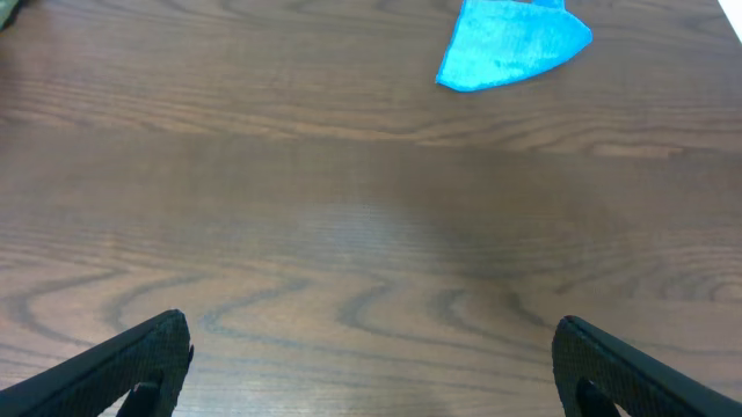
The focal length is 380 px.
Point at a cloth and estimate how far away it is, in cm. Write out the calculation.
Location: (518, 38)
Opposite edges: (450, 45), (586, 45)
Apparent size = 586 - 450 = 136 px
Actual size ~ 18.2 cm
Distance from the camera = focal length * actual size / apparent size = 380 * 18.2 / 136 = 50.9 cm
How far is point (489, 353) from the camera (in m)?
0.365
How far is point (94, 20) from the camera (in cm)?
54.8
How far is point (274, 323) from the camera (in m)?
0.373
